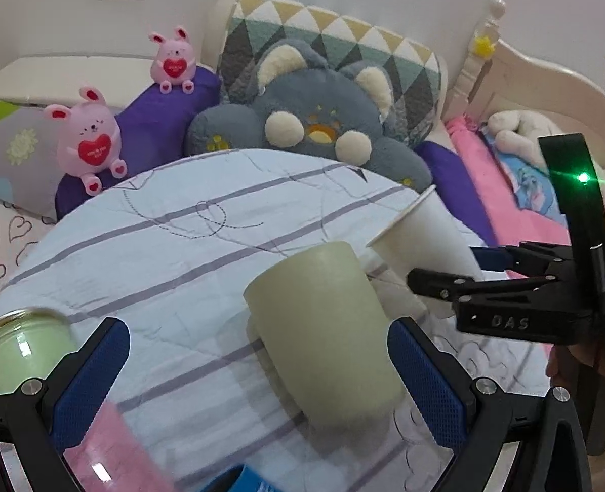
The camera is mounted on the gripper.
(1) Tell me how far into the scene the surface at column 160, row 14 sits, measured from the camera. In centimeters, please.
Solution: It's 79.1cm away.
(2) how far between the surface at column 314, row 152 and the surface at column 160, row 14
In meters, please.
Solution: The distance is about 0.779m.
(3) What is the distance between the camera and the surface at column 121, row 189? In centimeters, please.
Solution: Its depth is about 24.7cm.
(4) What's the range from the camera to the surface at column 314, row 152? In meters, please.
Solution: Around 0.731m.
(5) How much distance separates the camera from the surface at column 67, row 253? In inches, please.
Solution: The camera is 7.6in from the surface at column 67, row 253.
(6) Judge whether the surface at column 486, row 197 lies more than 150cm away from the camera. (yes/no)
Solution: No.
